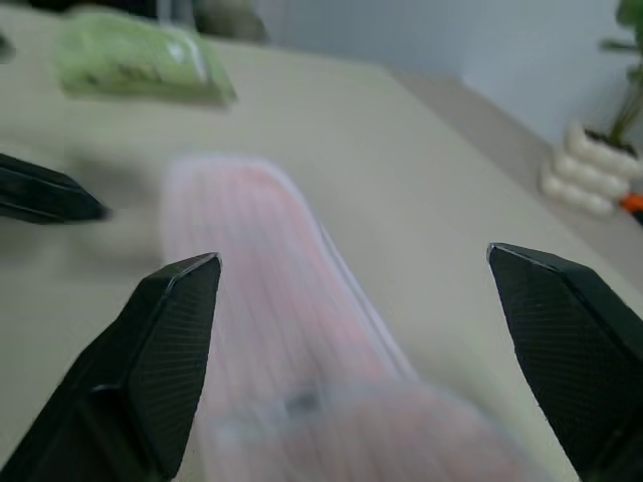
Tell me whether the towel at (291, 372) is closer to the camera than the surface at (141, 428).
no
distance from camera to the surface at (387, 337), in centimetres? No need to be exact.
23
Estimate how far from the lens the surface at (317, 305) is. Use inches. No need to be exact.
10
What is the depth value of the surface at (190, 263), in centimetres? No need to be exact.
9
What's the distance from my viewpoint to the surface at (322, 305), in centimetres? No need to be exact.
24
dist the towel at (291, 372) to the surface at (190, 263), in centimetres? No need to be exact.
13
